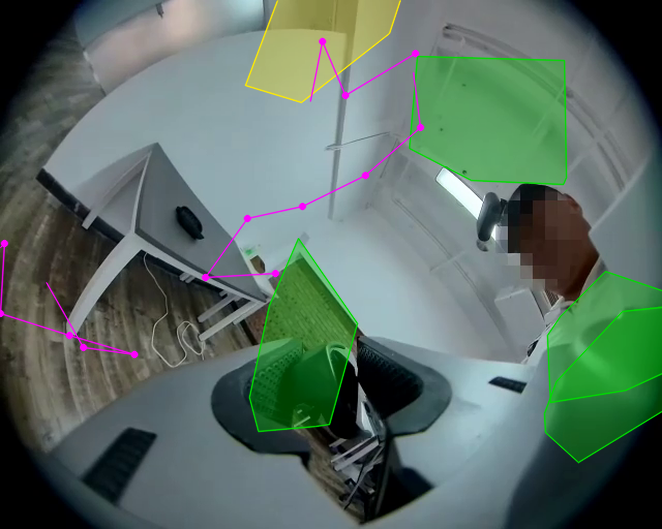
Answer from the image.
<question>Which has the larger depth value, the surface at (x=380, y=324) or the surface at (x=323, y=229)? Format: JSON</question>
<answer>{"value": "surface at (x=323, y=229)"}</answer>
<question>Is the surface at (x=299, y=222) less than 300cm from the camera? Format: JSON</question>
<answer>{"value": true}</answer>
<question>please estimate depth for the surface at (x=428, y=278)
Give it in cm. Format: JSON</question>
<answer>{"value_cm": 213}</answer>
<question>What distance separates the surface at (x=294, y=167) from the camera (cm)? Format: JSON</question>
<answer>{"value_cm": 117}</answer>
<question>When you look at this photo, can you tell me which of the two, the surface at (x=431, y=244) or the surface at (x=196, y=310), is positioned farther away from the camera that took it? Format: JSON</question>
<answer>{"value": "surface at (x=431, y=244)"}</answer>
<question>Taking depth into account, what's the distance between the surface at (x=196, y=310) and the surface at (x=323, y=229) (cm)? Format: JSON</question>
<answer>{"value_cm": 187}</answer>
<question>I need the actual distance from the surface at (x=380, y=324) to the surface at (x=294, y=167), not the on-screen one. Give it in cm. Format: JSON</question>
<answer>{"value_cm": 200}</answer>
